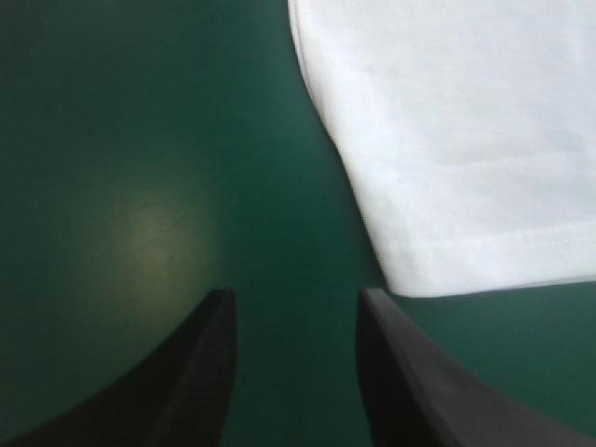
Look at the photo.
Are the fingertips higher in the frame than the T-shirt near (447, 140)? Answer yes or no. No.
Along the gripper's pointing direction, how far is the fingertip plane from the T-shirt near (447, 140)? Close to 8.0 centimeters.
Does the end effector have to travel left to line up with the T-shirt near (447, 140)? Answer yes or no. no
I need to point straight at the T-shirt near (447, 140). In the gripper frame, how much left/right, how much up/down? It's 6.0 centimeters to the right and 2.9 centimeters up in the gripper's frame.
